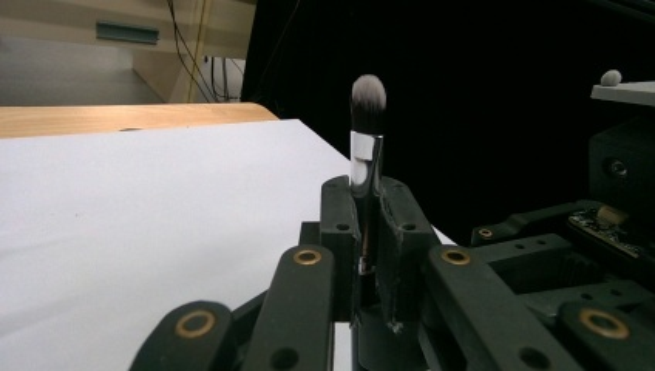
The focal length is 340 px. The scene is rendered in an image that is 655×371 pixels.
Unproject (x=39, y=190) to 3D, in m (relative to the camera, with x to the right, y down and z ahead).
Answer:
(-0.237, 0.004, 0.273)

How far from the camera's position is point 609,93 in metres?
0.12

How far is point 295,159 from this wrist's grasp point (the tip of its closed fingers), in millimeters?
358

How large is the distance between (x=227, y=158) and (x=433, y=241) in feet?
1.20

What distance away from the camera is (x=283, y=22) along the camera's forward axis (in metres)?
1.33

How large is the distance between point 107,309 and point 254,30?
55.59 inches

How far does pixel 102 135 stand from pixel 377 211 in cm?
37.5

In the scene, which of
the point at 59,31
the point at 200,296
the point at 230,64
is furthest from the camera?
the point at 230,64

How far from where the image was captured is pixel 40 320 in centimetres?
20.0

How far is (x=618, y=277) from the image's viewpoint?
11.8 centimetres

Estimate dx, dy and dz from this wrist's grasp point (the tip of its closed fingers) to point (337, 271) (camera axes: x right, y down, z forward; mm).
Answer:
(-7, 13, -34)

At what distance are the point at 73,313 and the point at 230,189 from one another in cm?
18.0

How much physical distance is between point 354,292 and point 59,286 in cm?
23.2

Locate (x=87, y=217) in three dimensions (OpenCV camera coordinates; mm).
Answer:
(-195, 25, 269)

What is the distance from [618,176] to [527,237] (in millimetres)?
38

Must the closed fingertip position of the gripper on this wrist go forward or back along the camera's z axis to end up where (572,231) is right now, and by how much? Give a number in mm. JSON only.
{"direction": "forward", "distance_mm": 20}

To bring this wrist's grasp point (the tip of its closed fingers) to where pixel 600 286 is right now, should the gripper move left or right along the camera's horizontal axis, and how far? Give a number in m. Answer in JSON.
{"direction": "right", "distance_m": 0.078}

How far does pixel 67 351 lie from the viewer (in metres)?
0.19

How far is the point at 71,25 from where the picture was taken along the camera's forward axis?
115.4 cm

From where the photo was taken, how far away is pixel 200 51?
5.016 feet

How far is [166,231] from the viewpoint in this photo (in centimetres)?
28.7

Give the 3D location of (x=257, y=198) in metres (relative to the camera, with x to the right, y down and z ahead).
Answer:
(-0.078, 0.014, 0.368)

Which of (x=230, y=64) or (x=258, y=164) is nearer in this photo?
(x=258, y=164)

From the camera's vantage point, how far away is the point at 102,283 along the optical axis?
23.1 centimetres

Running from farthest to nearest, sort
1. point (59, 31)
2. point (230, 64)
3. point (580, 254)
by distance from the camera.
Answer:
1. point (230, 64)
2. point (59, 31)
3. point (580, 254)

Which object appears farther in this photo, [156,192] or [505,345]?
[156,192]

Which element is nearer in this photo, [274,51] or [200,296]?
[200,296]
